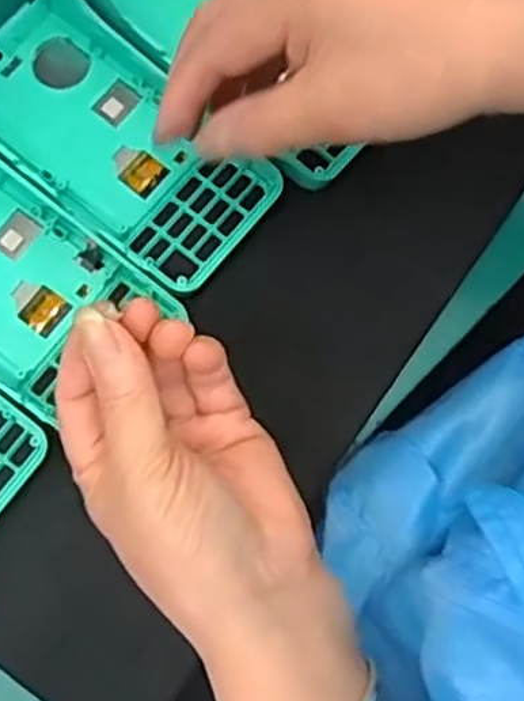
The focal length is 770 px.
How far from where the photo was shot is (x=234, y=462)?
284 mm

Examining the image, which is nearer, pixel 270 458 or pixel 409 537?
pixel 270 458

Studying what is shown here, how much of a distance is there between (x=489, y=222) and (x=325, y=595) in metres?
0.179

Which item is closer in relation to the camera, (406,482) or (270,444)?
(270,444)

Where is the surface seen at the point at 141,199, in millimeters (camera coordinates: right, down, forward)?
(-55, -69, 350)

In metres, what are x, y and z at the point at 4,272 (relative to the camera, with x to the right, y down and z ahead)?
(-0.114, -0.035, 0.339)

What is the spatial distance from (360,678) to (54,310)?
0.641ft

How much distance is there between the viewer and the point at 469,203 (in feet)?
1.130

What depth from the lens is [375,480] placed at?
38.6cm

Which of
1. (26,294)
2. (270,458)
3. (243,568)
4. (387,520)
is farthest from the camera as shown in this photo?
(387,520)

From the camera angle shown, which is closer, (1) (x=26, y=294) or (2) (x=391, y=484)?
(1) (x=26, y=294)

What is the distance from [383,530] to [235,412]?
0.393 ft

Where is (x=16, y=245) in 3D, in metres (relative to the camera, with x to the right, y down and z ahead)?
(-0.109, -0.047, 0.342)

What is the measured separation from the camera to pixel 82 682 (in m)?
0.317

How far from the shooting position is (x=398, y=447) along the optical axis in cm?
39.9

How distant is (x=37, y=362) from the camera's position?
1.089ft

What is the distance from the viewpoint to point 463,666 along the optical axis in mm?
222

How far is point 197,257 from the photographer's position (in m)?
0.348

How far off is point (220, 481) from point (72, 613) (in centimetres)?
11.2

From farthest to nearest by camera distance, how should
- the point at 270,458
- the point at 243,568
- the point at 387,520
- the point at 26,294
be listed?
the point at 387,520
the point at 26,294
the point at 270,458
the point at 243,568

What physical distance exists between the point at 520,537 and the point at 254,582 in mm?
92

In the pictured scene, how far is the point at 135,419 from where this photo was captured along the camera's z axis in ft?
0.843

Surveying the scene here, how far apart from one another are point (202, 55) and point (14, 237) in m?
0.129
